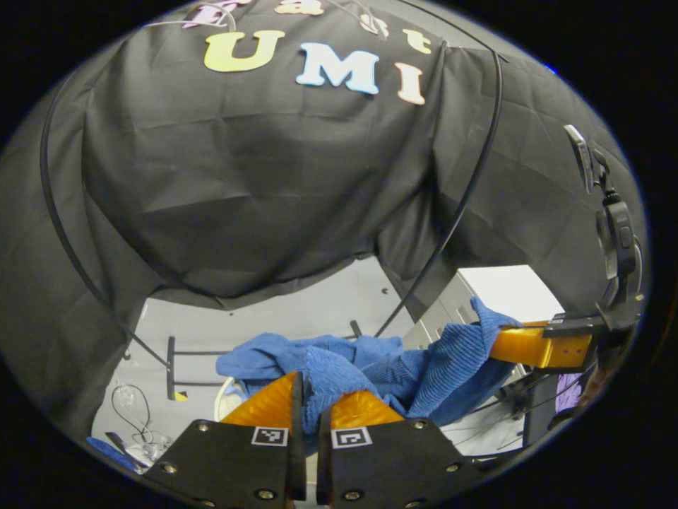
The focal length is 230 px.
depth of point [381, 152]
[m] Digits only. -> 0.89
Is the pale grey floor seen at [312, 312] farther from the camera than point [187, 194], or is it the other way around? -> pale grey floor seen at [312, 312]
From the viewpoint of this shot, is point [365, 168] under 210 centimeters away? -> yes
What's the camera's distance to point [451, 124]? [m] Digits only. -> 0.87
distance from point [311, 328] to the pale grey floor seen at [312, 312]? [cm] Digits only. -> 10
